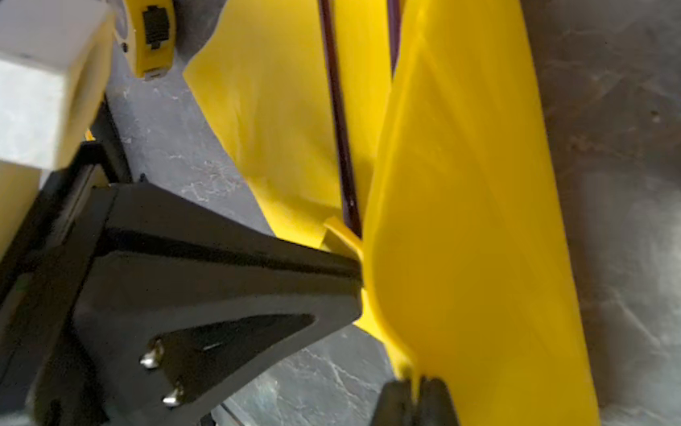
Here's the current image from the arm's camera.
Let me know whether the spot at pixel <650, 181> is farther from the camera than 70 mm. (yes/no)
Yes
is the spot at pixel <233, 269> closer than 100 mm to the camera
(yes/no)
No
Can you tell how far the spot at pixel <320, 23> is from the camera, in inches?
7.2
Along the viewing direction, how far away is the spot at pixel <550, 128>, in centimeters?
12.8
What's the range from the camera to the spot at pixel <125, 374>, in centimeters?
17.7
